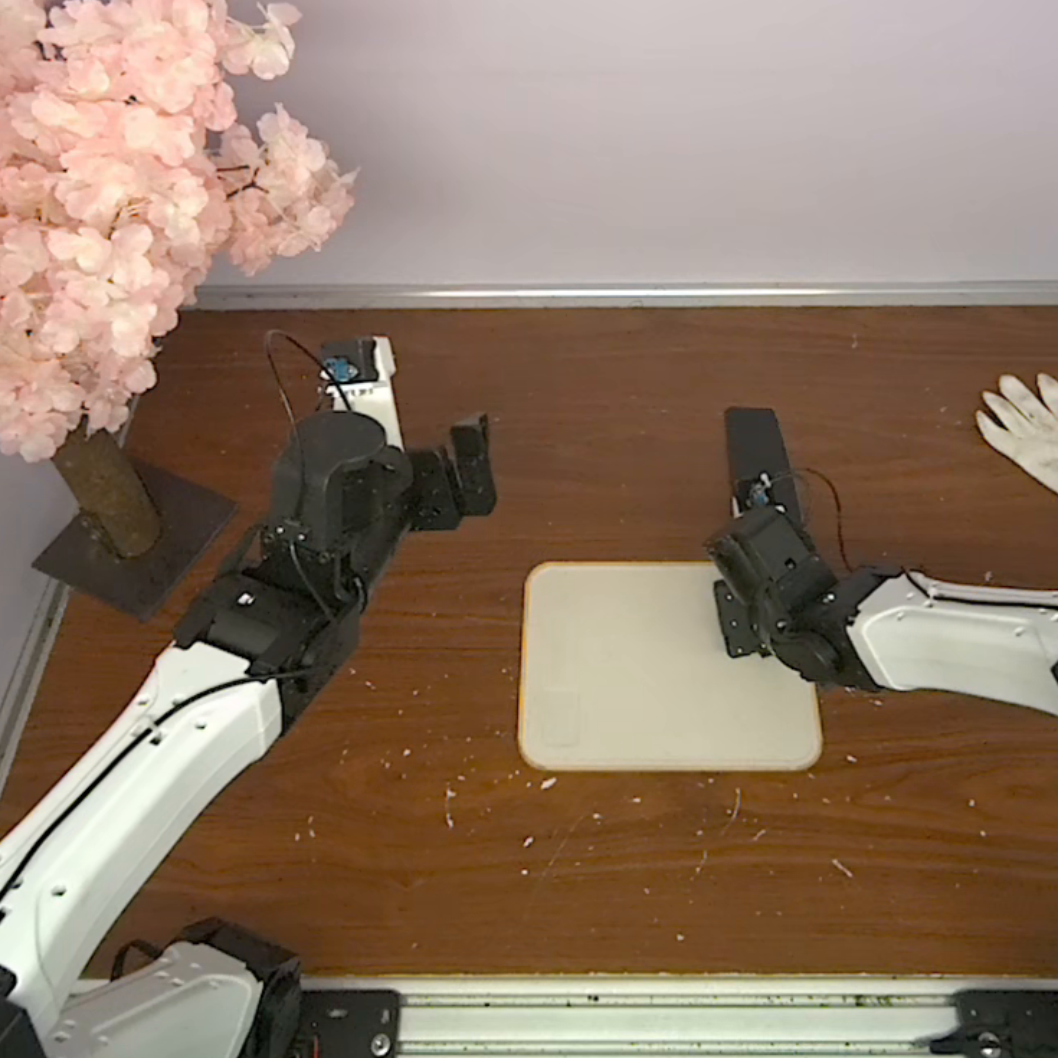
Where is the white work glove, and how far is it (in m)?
(1037, 432), 1.103 m
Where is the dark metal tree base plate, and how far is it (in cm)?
(79, 559), 102.4 cm
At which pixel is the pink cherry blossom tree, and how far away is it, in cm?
(62, 150), 65.2 cm
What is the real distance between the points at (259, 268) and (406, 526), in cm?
24.1
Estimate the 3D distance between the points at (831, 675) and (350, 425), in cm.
35.4
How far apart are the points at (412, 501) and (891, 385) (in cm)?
63.5
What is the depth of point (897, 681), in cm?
66.4
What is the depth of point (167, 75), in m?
0.634
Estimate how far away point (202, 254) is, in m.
0.755
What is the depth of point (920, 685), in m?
0.649
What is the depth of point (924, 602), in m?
0.638
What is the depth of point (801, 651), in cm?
70.5
